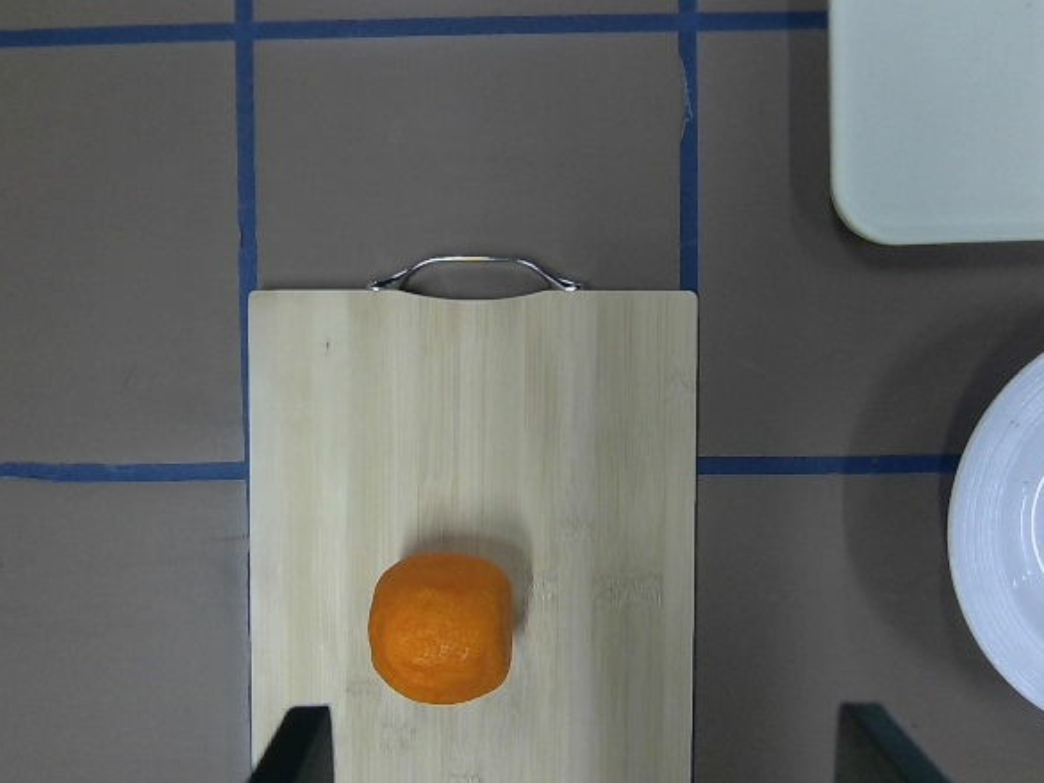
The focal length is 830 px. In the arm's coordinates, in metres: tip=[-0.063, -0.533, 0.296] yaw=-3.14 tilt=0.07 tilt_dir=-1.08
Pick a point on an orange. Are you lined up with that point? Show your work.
Orange: pixel (443, 605)
Going straight down, the gripper lands at: (554, 513)
Error right in the picture ≈ -0.053 m
Error up in the picture ≈ -0.034 m
Picture right, in the arm's axes = (cos(yaw), sin(yaw)) = (cos(-3.14), sin(-3.14)) = (-1.000, -0.002)
Picture up, in the arm's axes = (-sin(yaw), cos(yaw)) = (0.002, -1.000)
Move = error right * picture right + error up * picture up = -0.053 * (-1.000, -0.002) + (-0.034) * (0.002, -1.000) = (0.053, 0.034) m
Goal = tip + move = (-0.063, -0.533) + (0.053, 0.034) = (-0.010, -0.499) m
Distance to move = sqrt(0.053^2 + 0.034^2) = 0.063 m
Lined up (within 0.02 m)? 0.063 >= 0.02, so no
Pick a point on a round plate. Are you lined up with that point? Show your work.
Round plate: pixel (1014, 507)
Going straight down, the gripper lands at: (554, 513)
Error right in the picture ≈ 0.239 m
Error up in the picture ≈ 0.005 m
Picture right, in the arm's axes = (cos(yaw), sin(yaw)) = (cos(-3.14), sin(-3.14)) = (-1.000, -0.002)
Picture up, in the arm's axes = (-sin(yaw), cos(yaw)) = (0.002, -1.000)
Move = error right * picture right + error up * picture up = 0.239 * (-1.000, -0.002) + 0.005 * (0.002, -1.000) = (-0.239, -0.005) m
Goal = tip + move = (-0.063, -0.533) + (-0.239, -0.005) = (-0.302, -0.538) m
Distance to move = sqrt((-0.239)^2 + (-0.005)^2) = 0.239 m
Lined up (within 0.02 m)? 0.239 >= 0.02, so no
